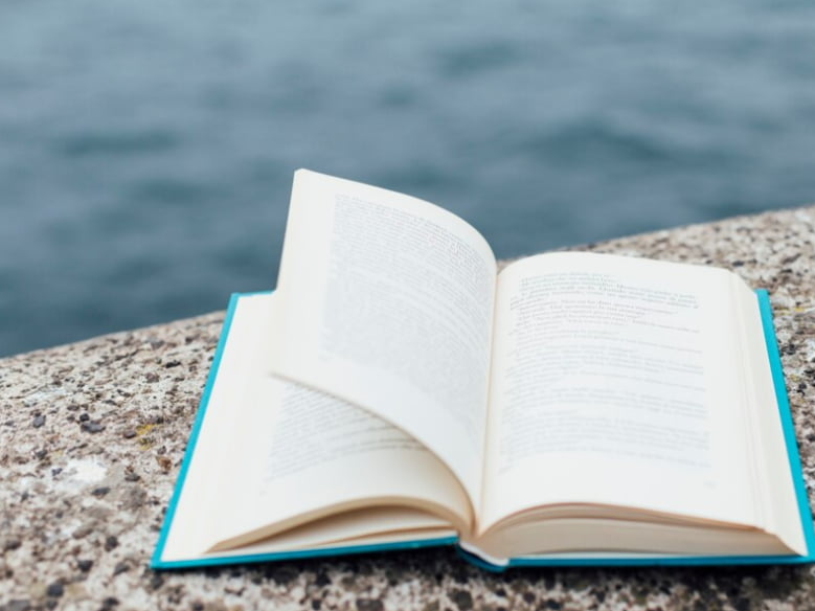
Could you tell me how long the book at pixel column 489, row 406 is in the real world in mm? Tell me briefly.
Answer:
close to 264 millimeters
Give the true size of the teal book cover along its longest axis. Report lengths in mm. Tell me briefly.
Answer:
Roughly 281 millimeters at its longest.
